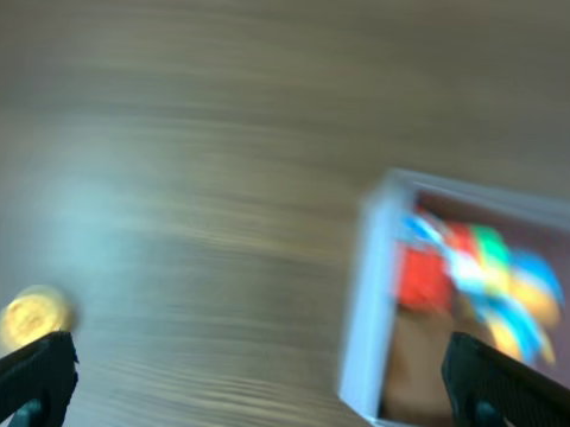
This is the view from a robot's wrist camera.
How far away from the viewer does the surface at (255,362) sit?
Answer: Approximately 14.1 inches.
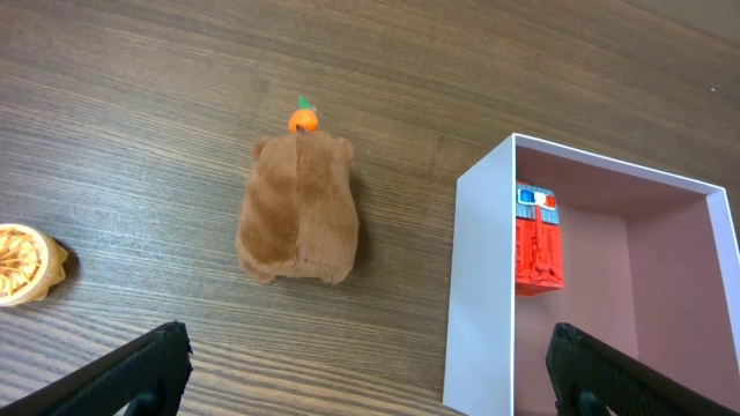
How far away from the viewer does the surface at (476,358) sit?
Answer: Approximately 9.9 inches.
